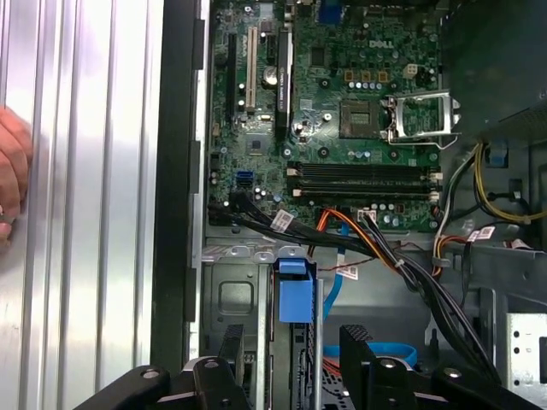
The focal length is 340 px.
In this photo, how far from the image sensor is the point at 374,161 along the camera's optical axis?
14.32 inches

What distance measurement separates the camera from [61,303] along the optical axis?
0.366 meters

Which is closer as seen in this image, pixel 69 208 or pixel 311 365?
pixel 311 365

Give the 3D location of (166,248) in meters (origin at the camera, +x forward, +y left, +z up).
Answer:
(0.197, 0.061, -0.023)

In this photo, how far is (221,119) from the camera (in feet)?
1.184

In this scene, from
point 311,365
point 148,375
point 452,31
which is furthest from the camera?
point 452,31

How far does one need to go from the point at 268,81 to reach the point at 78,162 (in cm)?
22.9

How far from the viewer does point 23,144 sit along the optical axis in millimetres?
359

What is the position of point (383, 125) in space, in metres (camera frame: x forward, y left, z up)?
(0.365, -0.121, 0.090)

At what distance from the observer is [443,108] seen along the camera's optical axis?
34.6 centimetres

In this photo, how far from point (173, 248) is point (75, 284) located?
0.782ft

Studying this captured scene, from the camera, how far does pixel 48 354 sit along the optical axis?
36.4 centimetres

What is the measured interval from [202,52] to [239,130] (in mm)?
153

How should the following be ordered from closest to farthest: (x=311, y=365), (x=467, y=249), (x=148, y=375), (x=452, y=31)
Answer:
(x=148, y=375)
(x=311, y=365)
(x=467, y=249)
(x=452, y=31)

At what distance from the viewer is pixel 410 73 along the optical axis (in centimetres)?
35.7

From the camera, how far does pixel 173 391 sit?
0.330 feet

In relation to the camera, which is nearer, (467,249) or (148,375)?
(148,375)

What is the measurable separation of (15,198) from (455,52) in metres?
0.482

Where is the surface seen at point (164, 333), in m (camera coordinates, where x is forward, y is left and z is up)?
(0.195, 0.062, -0.072)

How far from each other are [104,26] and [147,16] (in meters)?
0.050

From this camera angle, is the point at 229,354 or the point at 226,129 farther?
the point at 226,129

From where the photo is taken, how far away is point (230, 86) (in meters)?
0.358

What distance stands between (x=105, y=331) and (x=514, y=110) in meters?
0.441
